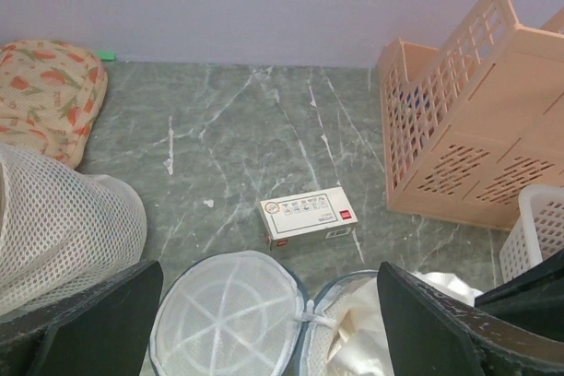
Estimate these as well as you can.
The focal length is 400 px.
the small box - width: 6.0cm.
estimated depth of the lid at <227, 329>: 37.4cm.
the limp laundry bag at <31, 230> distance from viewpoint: 31.8cm.
